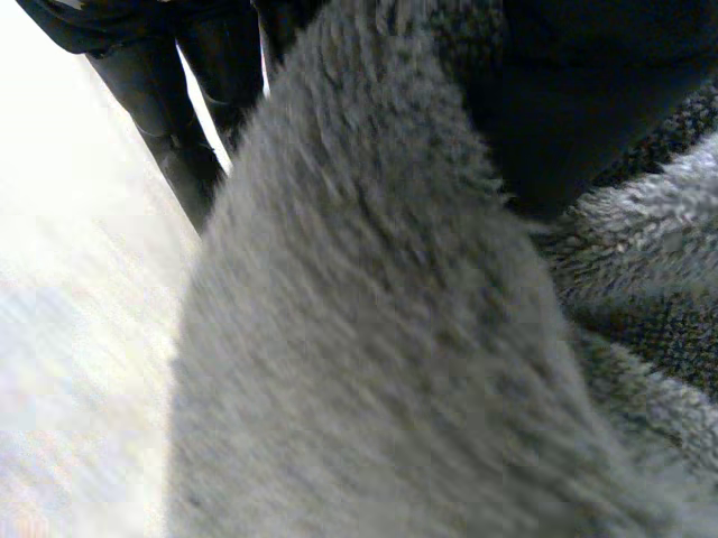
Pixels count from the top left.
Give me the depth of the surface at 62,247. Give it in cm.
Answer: Depth: 52.9 cm.
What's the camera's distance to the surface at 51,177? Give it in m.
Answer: Roughly 0.539 m from the viewpoint.
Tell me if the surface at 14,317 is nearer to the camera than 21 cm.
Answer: No.
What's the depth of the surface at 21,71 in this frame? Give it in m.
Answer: About 0.549 m from the camera.
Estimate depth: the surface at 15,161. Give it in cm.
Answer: Estimated at 52.6 cm.
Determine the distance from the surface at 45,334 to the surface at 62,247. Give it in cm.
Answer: Straight line: 10.6 cm.
